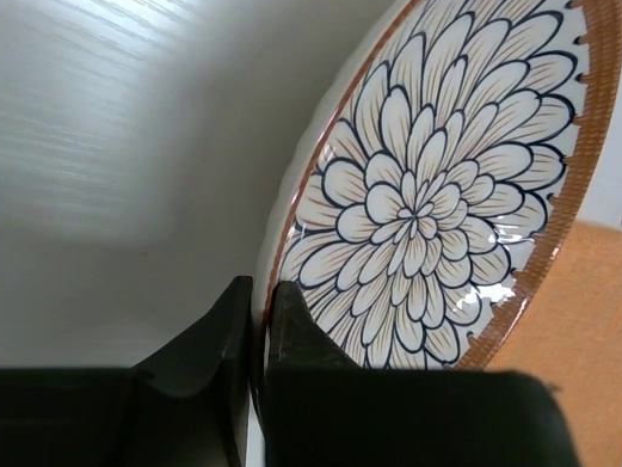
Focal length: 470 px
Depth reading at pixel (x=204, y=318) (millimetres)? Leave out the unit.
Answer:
105
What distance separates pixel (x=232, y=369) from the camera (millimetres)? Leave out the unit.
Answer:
78
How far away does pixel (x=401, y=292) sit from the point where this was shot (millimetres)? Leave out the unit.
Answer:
215
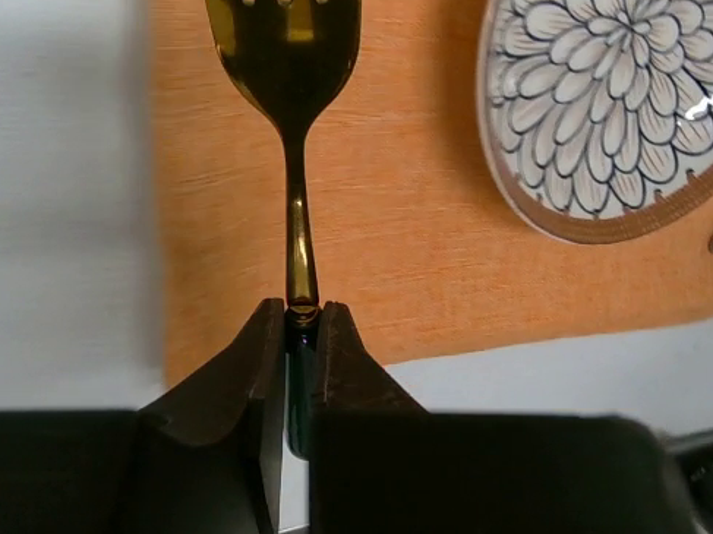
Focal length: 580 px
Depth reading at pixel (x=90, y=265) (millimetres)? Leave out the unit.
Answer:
245
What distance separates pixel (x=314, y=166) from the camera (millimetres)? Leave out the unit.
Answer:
254
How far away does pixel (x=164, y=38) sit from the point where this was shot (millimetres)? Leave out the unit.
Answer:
188
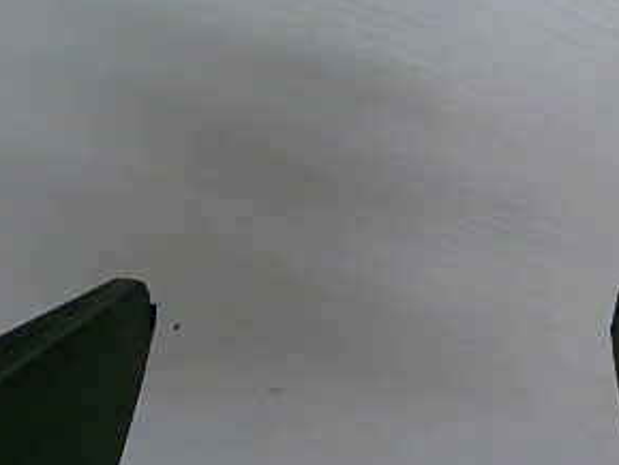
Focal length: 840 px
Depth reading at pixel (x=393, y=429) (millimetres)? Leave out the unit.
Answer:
323
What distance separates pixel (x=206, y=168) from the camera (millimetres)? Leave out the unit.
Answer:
287
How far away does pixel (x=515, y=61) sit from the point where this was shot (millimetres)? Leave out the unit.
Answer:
268
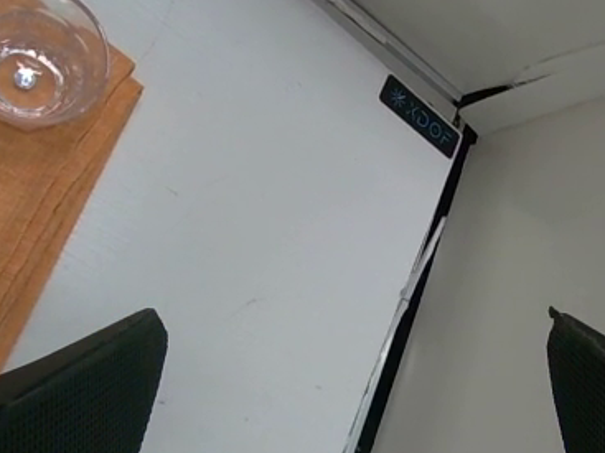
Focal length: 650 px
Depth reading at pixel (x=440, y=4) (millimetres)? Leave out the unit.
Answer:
622
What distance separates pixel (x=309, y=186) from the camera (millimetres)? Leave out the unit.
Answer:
598
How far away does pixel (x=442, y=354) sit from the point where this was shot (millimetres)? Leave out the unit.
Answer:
631
